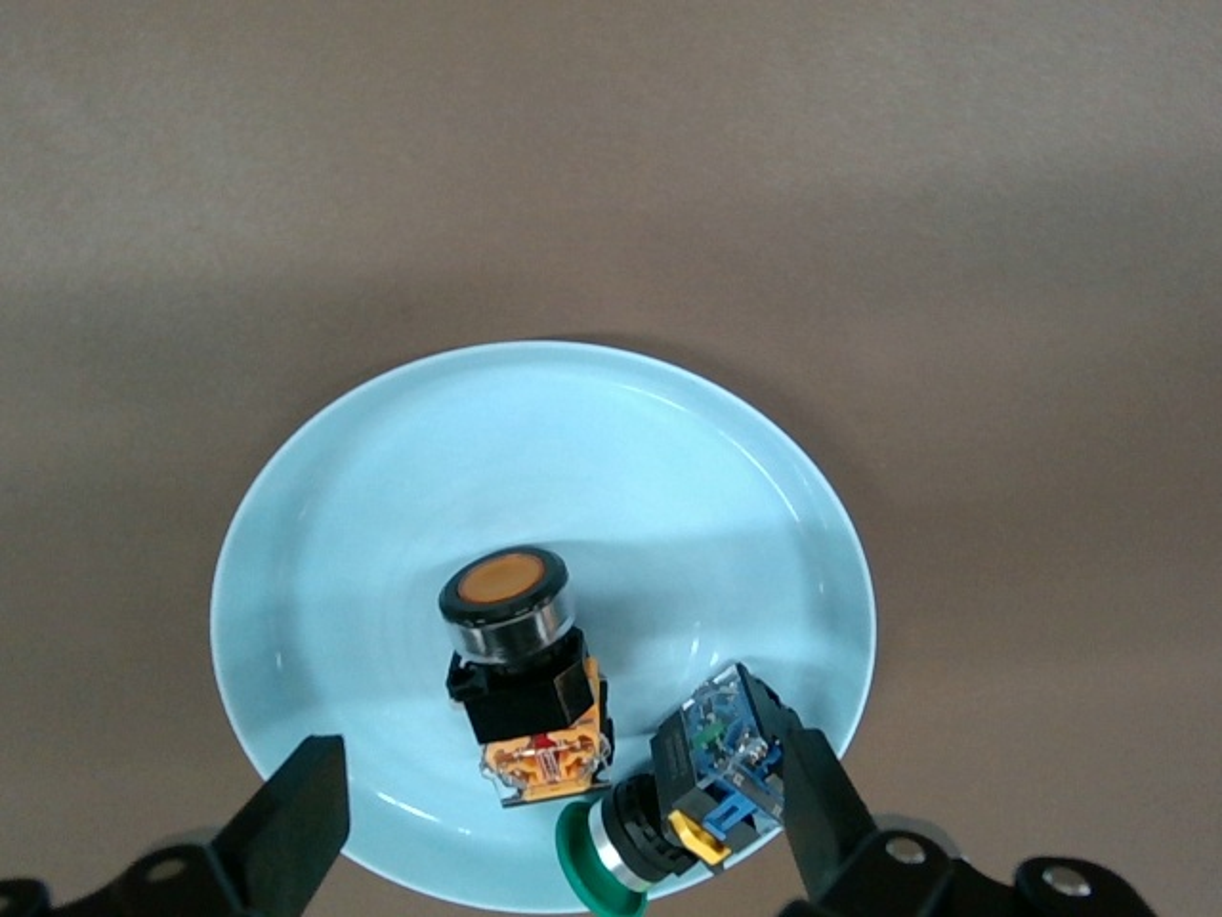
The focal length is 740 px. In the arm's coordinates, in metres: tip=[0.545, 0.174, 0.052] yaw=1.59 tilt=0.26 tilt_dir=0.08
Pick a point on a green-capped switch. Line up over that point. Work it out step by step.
Green-capped switch: at (680, 803)
Where the gripper would land: (576, 646)
Offset right in the image ~ 0.027 m
Offset up in the image ~ -0.044 m
Image right, in the arm's axes = (cos(yaw), sin(yaw)) = (cos(1.59), sin(1.59)) = (-0.019, 1.000)
Image up, in the arm's axes = (-sin(yaw), cos(yaw)) = (-1.000, -0.019)
Move = offset right * image right + offset up * image up = 0.027 * (-0.019, 1.000) + (-0.044) * (-1.000, -0.019) = (0.043, 0.028) m
Goal = tip + move = (0.545, 0.174) + (0.043, 0.028) = (0.588, 0.202) m
Length of the move = sqrt(0.043**2 + 0.028**2) = 0.051 m
Lined up to begin with (within 0.02 m)? 0.051 >= 0.02, so no
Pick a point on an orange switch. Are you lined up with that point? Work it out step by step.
Orange switch: at (518, 669)
Where the gripper would land: (576, 646)
Offset right in the image ~ -0.016 m
Offset up in the image ~ -0.002 m
Image right, in the arm's axes = (cos(yaw), sin(yaw)) = (cos(1.59), sin(1.59)) = (-0.019, 1.000)
Image up, in the arm's axes = (-sin(yaw), cos(yaw)) = (-1.000, -0.019)
Move = offset right * image right + offset up * image up = -0.016 * (-0.019, 1.000) + (-0.002) * (-1.000, -0.019) = (0.002, -0.016) m
Goal = tip + move = (0.545, 0.174) + (0.002, -0.016) = (0.547, 0.158) m
Length of the move = sqrt(0.002**2 + (-0.016)**2) = 0.016 m
Lined up (within 0.02 m)? 0.016 < 0.02, so yes
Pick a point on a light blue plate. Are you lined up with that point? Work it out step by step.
Light blue plate: at (380, 497)
Where the gripper would land: (576, 646)
Offset right in the image ~ -0.055 m
Offset up in the image ~ 0.037 m
Image right, in the arm's axes = (cos(yaw), sin(yaw)) = (cos(1.59), sin(1.59)) = (-0.019, 1.000)
Image up, in the arm's axes = (-sin(yaw), cos(yaw)) = (-1.000, -0.019)
Move = offset right * image right + offset up * image up = -0.055 * (-0.019, 1.000) + 0.037 * (-1.000, -0.019) = (-0.036, -0.056) m
Goal = tip + move = (0.545, 0.174) + (-0.036, -0.056) = (0.509, 0.118) m
Length of the move = sqrt((-0.036)**2 + (-0.056)**2) = 0.067 m
Lined up (within 0.02 m)? 0.067 >= 0.02, so no
